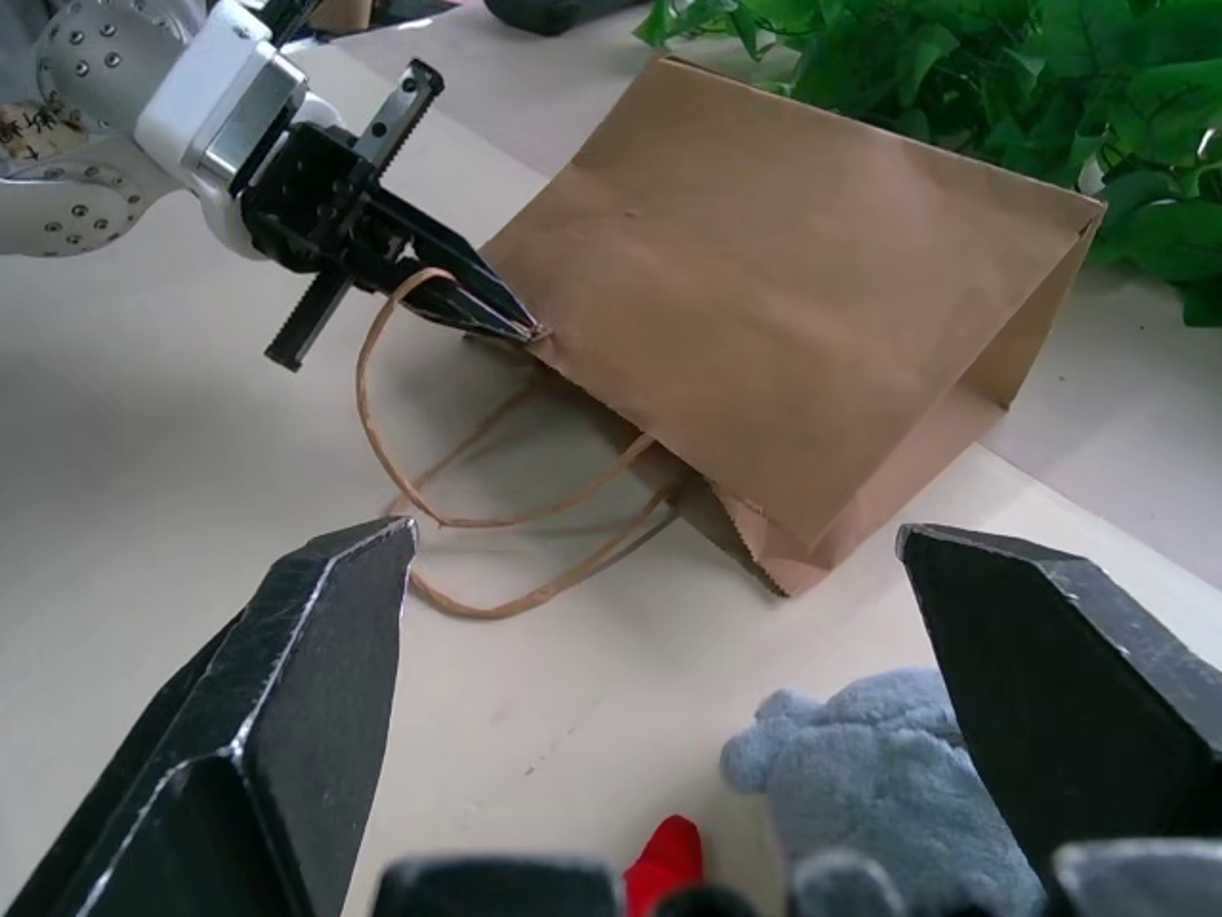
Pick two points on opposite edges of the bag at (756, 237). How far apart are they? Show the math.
Actual size ≈ 21.8 cm
Edges: (615, 109), (978, 437)
Size in the image = √((978 - 615)² + (437 - 109)²) = 489 px
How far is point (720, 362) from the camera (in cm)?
27.2
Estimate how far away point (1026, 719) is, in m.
0.08
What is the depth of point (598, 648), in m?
0.25
